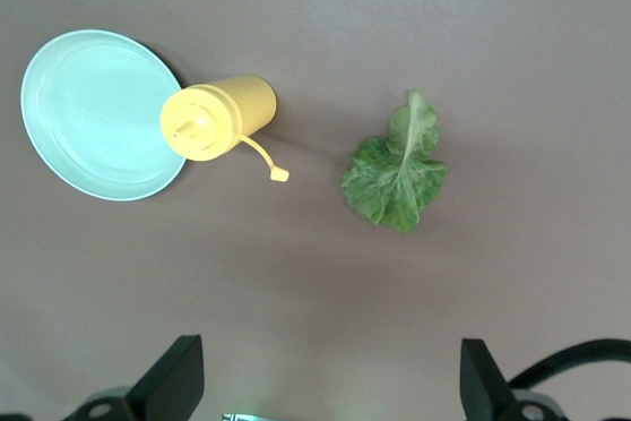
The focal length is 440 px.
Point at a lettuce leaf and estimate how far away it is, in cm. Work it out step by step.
Position in the image: (396, 170)
Opposite edges: (365, 217), (436, 114)
Apparent size = √((436 − 365)² + (217 − 114)²) = 125 px
Real size ≈ 15.4 cm
Depth = focal length × real size / apparent size = 440 × 15.4 / 125 = 54.2 cm
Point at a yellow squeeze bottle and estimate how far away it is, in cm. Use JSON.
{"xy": [214, 118], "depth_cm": 35.8}
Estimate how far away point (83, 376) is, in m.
0.654
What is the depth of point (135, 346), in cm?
63.5
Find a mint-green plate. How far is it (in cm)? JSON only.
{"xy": [96, 113], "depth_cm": 52.5}
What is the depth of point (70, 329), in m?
0.629
